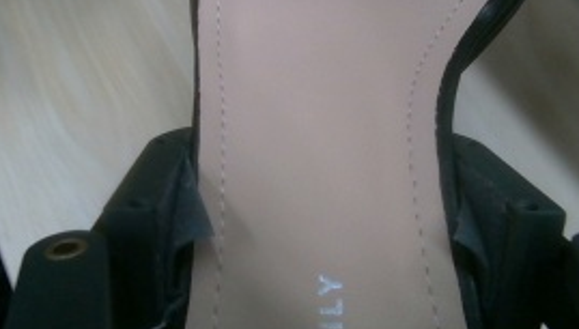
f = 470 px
### Determine whether the spot at pixel 289,235 is positioned at a distance of less than 11 cm from the camera. (yes/no)
Yes

### Is it the beige insole at 317,87 or the spot at pixel 554,162 that's closer to the camera? Answer in a sentence.
I'd say the beige insole at 317,87.

### Of the spot at pixel 537,132 and the spot at pixel 287,91, which one is farther from the camera? Tell me briefly.
the spot at pixel 537,132

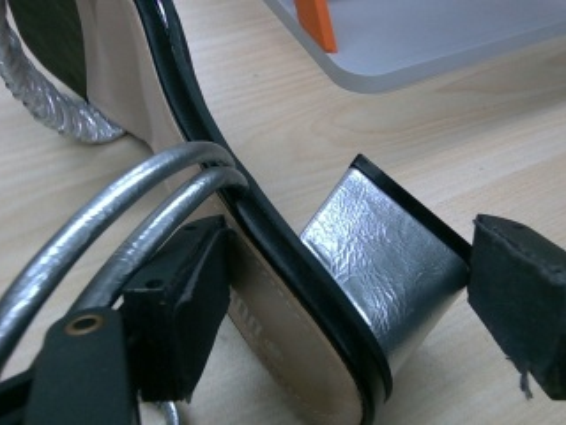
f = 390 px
### Determine whether the sandal at 298,266 is positioned at a distance of less than 6 cm from the camera. (yes/no)
No

### Is it the spot at pixel 529,218 or the spot at pixel 232,227 that's closer to the camera? Answer in a sentence.
I'd say the spot at pixel 232,227.

### Of the spot at pixel 481,347 and the spot at pixel 2,218, which one is farther from the camera? Tell me briefly.
the spot at pixel 2,218

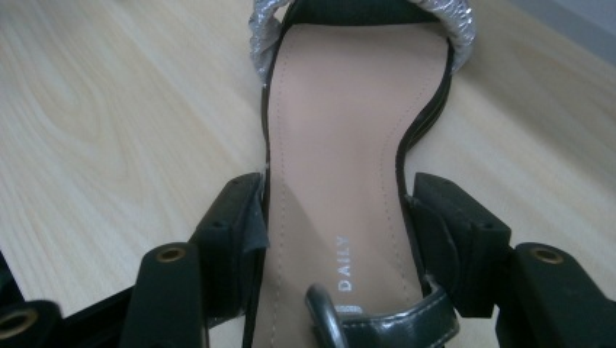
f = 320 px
### Determine whether the tan insole at 349,109 is positioned at a distance of less than 8 cm from the camera. (yes/no)
No

### Is it the spot at pixel 86,195 or the spot at pixel 336,192 that's closer to the camera? Answer in a sentence.
I'd say the spot at pixel 336,192.

### Of the spot at pixel 353,34 and the spot at pixel 305,106, which one is farther from the camera? Tell me briefly.
the spot at pixel 353,34

